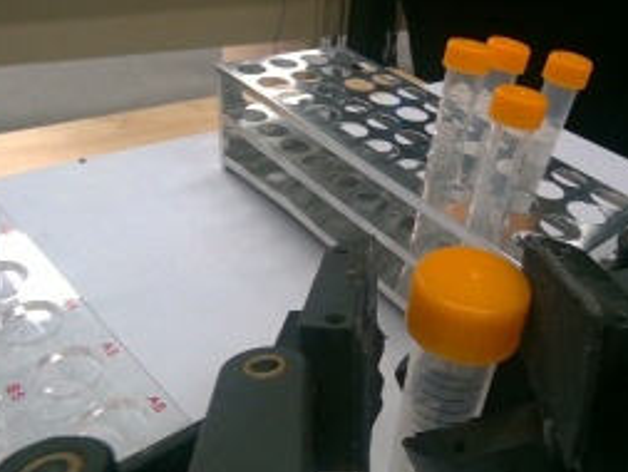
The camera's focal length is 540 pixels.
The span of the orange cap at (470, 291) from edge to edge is 1.9cm.
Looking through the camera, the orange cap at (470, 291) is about 8.7cm away.
